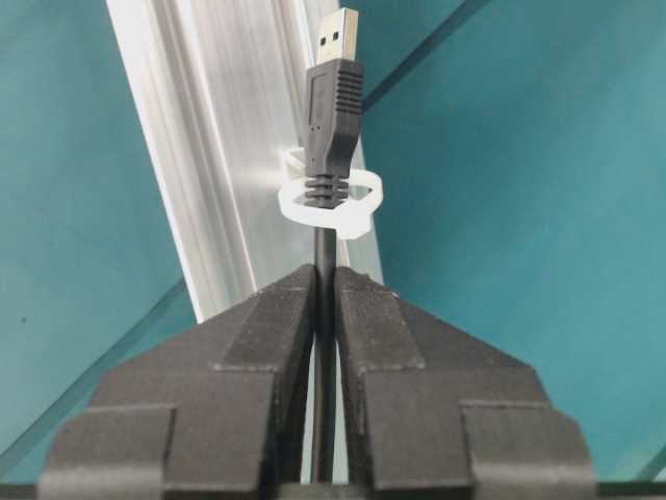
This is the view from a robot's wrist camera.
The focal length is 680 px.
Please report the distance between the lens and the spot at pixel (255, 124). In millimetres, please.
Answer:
187 millimetres
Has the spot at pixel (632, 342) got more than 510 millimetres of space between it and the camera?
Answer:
No
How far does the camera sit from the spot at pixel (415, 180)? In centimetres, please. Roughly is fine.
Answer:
24 centimetres
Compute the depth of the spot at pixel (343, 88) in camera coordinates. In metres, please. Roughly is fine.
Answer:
0.13 metres
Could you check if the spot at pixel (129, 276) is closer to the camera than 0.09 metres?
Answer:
No
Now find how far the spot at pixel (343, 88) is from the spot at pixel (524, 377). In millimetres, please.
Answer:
64 millimetres
